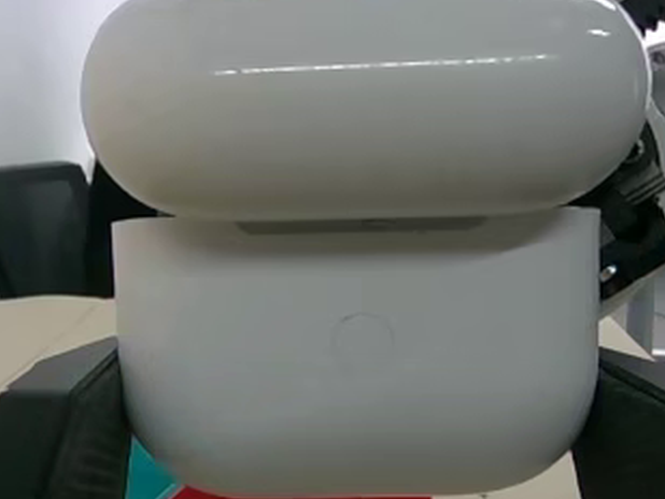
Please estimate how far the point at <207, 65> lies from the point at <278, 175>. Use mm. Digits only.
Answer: 12
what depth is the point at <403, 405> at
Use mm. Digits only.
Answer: 86
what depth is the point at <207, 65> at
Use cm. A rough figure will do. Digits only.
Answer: 8
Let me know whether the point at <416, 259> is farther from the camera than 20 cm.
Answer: no
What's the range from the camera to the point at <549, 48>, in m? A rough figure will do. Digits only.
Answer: 0.08
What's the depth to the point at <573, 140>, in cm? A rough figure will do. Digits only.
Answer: 8
